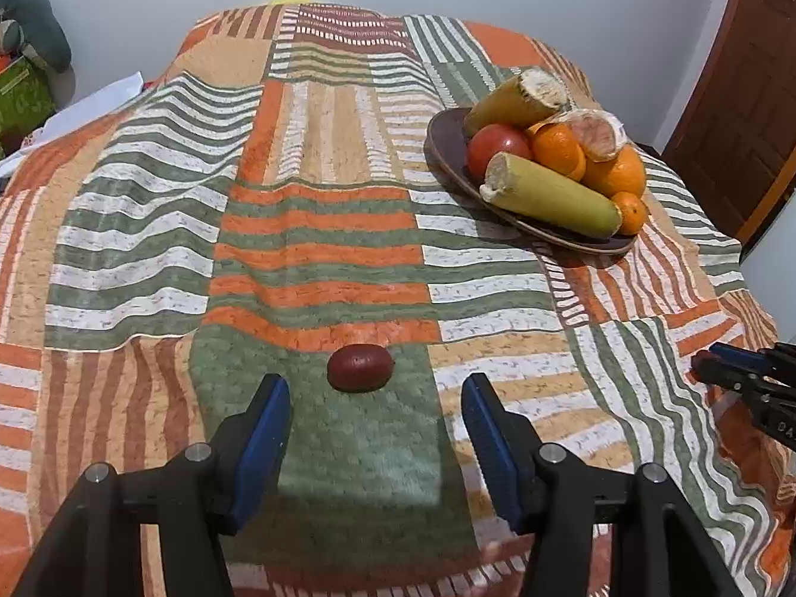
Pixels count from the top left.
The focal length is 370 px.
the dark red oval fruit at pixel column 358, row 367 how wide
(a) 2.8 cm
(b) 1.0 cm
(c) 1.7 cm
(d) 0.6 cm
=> a
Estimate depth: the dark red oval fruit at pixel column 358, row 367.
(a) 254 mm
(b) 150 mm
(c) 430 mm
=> b
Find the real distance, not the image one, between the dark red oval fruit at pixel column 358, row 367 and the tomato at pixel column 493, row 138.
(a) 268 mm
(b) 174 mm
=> b
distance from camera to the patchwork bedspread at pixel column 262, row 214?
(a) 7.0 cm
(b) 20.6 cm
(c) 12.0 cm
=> b
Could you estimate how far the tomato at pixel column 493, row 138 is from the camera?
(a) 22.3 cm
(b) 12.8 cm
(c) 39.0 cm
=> a
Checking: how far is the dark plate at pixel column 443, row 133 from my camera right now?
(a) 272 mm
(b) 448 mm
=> a
